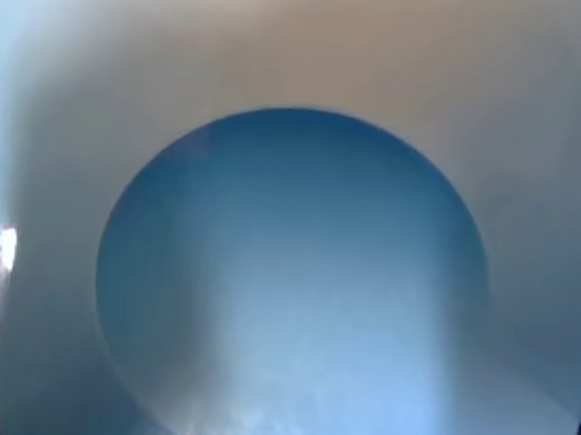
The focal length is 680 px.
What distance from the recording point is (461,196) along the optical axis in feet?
0.237

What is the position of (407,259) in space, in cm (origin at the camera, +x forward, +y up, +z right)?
(7.4, -0.5, 1.3)

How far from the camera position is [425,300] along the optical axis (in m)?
0.076

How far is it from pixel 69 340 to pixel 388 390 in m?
0.038

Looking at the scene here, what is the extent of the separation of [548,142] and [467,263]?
1.5 centimetres

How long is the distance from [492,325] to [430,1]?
0.036 meters

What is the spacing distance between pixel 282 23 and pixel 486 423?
5.1 cm

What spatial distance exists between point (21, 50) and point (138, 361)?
0.036m

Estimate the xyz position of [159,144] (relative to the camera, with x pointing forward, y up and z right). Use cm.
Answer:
(7.1, 0.7, -1.4)

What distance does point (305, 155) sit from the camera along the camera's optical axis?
7.1 centimetres

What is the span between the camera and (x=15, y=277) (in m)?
0.075

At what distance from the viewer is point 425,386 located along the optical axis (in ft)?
0.257

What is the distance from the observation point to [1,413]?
79mm

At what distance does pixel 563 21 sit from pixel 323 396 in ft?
0.156

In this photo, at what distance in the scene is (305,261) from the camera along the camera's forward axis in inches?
2.93

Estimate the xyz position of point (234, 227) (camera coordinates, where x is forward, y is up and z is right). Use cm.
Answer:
(7.3, -0.1, -0.6)

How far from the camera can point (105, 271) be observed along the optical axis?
0.075 meters

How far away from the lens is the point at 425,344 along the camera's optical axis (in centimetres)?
7.7
